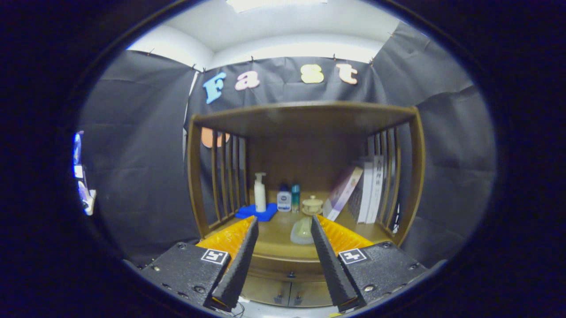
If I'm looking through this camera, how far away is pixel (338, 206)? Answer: 422mm
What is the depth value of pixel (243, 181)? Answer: 618mm
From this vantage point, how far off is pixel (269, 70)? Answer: 1188mm
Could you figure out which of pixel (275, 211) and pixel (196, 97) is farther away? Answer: pixel (196, 97)
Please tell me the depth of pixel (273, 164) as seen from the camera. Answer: 624mm
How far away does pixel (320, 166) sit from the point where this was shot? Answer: 586mm
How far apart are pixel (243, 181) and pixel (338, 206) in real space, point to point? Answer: 418mm
